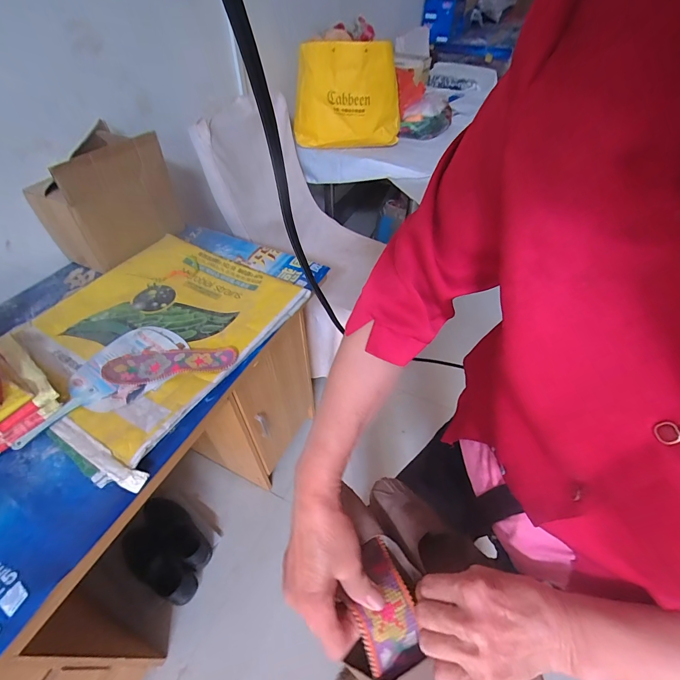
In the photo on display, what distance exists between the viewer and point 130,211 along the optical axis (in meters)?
0.892

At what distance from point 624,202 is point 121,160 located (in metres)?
0.930

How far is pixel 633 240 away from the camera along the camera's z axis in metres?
0.185

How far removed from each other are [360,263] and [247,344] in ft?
2.321

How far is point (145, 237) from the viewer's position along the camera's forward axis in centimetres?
96.7

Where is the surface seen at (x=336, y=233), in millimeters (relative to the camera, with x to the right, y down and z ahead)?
(-12, -408, 1340)

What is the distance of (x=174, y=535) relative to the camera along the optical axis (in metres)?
1.048

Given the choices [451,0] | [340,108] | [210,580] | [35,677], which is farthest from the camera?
[451,0]

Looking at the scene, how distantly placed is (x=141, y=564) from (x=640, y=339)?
1221 mm

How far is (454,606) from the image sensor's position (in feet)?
0.956

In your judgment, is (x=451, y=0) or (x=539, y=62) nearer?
(x=539, y=62)

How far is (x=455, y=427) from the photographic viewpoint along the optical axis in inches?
17.39

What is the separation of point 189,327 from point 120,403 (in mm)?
193

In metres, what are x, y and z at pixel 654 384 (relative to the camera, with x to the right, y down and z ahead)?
(0.174, 0.025, 0.194)

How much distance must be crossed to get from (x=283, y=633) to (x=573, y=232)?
1199 millimetres

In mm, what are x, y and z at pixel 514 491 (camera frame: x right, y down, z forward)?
(152, 132, 304)

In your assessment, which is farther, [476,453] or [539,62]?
[476,453]

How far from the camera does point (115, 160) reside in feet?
2.504

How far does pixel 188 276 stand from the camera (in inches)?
32.47

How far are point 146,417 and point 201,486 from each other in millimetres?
711

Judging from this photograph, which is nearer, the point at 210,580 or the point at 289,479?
the point at 210,580

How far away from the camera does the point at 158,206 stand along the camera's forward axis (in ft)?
3.184

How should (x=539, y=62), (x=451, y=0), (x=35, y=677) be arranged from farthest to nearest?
1. (x=451, y=0)
2. (x=35, y=677)
3. (x=539, y=62)
